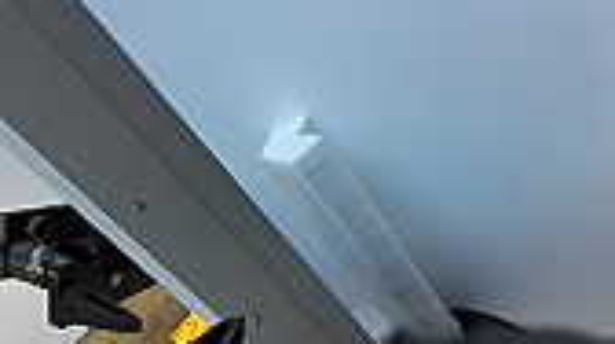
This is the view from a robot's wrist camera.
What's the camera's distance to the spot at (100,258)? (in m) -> 0.282 meters.
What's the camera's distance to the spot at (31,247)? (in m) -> 0.273 meters.
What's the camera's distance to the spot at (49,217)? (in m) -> 0.280 meters.
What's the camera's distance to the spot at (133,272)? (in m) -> 0.295 meters.
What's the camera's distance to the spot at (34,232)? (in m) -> 0.270 meters.
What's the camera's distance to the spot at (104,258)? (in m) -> 0.281 meters.
